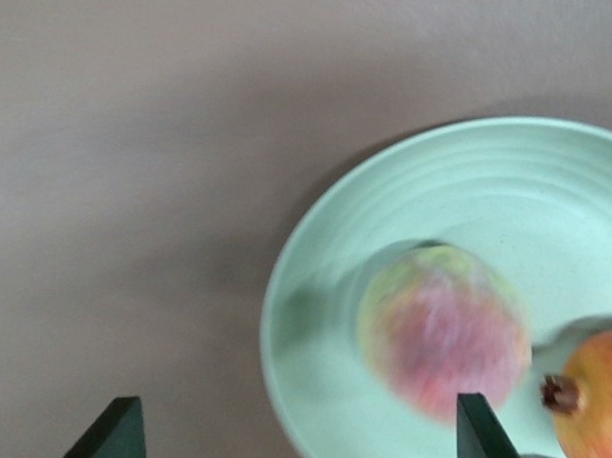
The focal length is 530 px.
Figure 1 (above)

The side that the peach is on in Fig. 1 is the right.
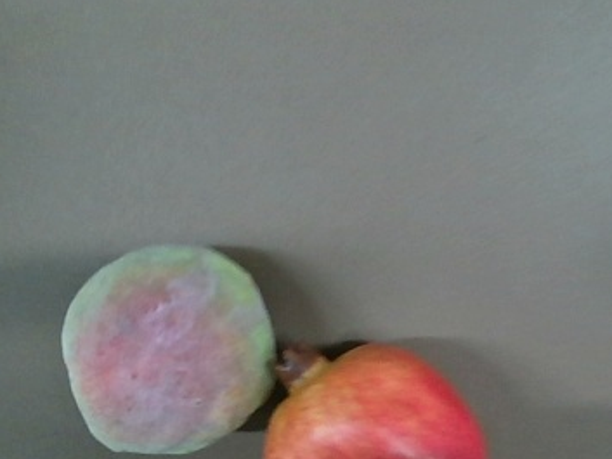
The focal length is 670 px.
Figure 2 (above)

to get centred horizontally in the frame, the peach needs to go right.
